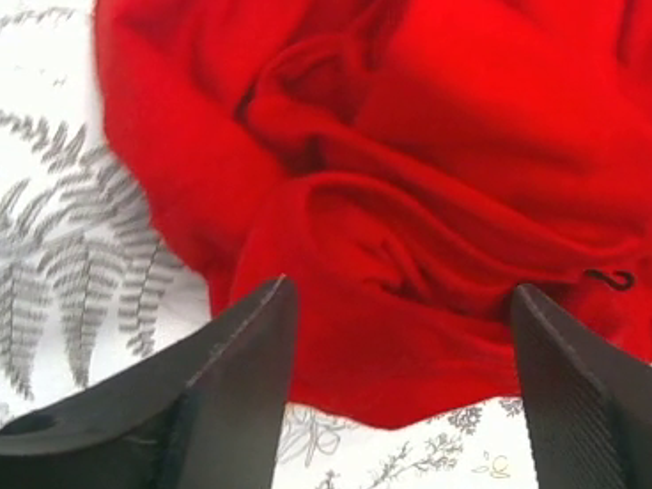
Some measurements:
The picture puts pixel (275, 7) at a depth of two hundred twenty-nine millimetres.
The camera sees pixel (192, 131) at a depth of two hundred one millimetres.
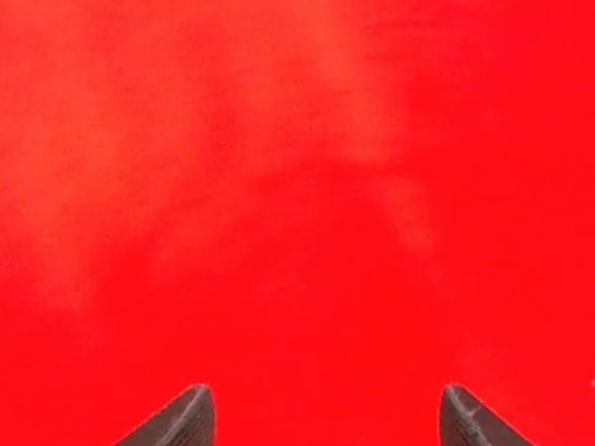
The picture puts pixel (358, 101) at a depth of two hundred sixty-three millimetres.
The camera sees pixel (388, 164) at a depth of two hundred sixty-one millimetres.
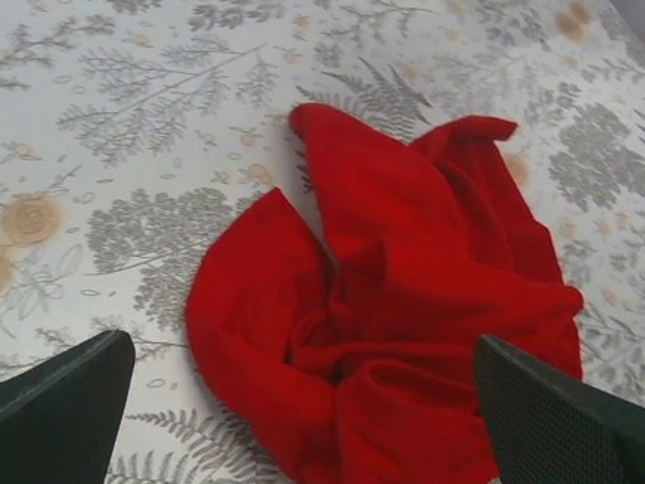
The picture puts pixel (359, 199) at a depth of three hundred forty millimetres.
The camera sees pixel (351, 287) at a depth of three hundred fifteen millimetres.
